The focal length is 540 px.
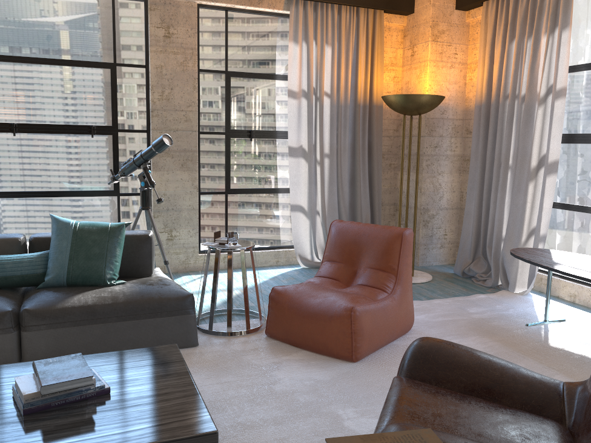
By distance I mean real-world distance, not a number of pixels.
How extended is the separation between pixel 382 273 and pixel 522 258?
1.08 meters

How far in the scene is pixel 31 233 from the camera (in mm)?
5079

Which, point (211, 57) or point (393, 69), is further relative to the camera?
point (393, 69)

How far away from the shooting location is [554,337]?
3.82 m

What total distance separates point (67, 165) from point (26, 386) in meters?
3.45

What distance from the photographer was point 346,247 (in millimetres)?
3976

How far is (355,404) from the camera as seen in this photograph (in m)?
2.78

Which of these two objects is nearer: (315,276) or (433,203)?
(315,276)

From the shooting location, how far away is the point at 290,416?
264 cm

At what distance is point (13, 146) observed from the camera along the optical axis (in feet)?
16.1

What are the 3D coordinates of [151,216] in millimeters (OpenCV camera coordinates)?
(-1267, -40, 4739)

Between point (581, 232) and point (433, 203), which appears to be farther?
point (433, 203)

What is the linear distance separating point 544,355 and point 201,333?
2.30m

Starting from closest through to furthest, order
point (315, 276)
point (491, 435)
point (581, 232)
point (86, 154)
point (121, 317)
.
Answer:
1. point (491, 435)
2. point (121, 317)
3. point (315, 276)
4. point (581, 232)
5. point (86, 154)

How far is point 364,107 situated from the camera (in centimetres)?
593

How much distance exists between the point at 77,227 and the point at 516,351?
3.00 meters

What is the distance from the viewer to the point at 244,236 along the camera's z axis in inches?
231

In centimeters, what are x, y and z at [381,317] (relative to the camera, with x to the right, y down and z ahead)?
(56, 62, 349)

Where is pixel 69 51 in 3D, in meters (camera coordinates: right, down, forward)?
(-2.09, -1.58, 4.98)

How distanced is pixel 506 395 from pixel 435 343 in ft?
1.06

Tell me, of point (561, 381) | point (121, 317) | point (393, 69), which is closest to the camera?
point (561, 381)

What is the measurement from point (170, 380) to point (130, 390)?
17 centimetres

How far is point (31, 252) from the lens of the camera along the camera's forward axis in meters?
3.67
